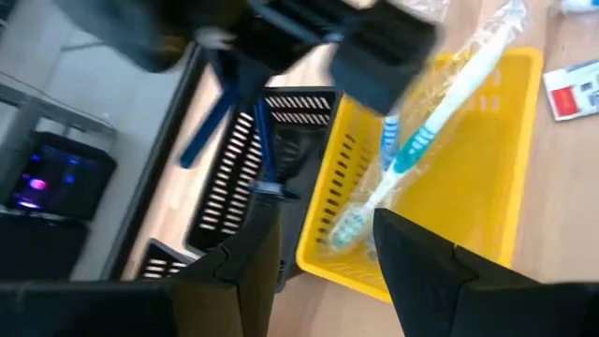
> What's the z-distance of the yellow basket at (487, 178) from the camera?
~0.20 metres
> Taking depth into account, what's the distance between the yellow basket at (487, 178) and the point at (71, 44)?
~4.91 metres
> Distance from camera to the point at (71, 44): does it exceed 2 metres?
Yes
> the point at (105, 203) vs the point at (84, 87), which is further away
The point at (84, 87)
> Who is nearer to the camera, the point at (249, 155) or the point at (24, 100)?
The point at (249, 155)
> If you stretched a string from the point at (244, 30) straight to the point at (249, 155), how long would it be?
~0.18 metres
